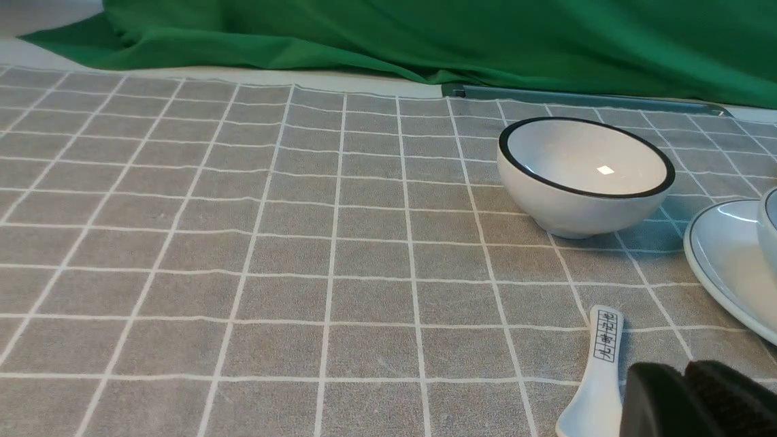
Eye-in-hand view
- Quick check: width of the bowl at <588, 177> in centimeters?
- ~10.7 cm
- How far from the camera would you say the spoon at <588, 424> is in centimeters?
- ~27.1 cm
